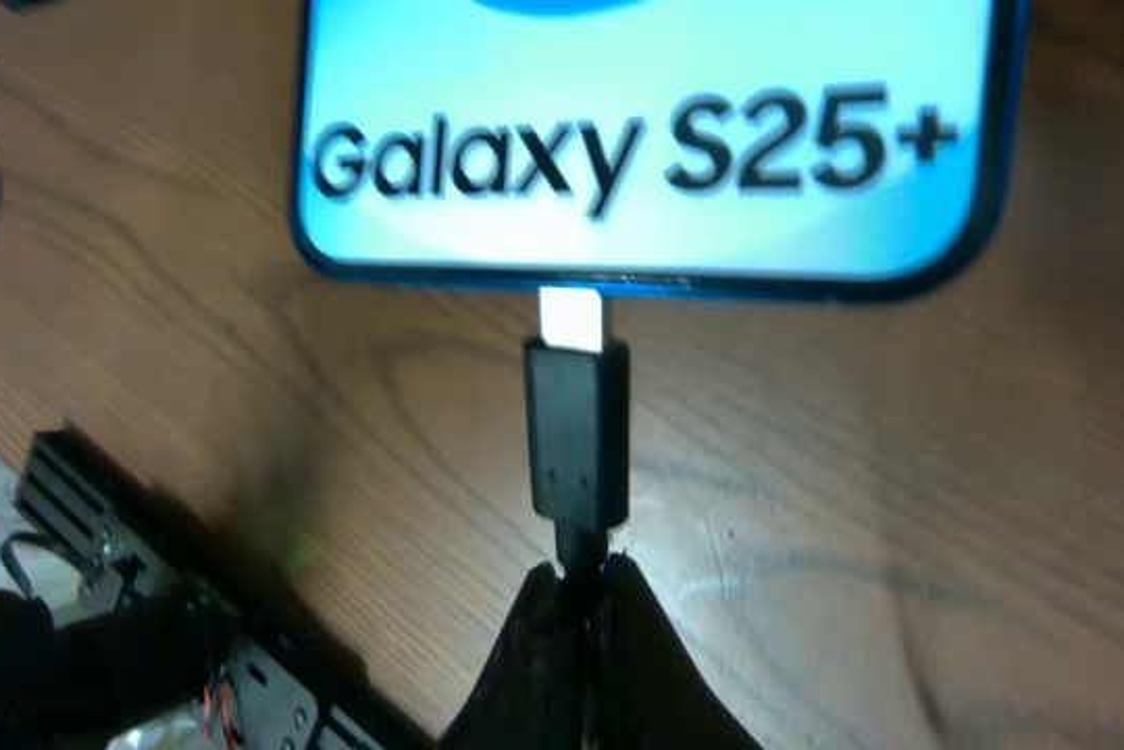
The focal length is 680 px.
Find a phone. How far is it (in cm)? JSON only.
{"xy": [633, 146], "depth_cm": 6.6}
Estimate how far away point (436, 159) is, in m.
0.074
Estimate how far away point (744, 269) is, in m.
0.063
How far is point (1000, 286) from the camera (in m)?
0.245
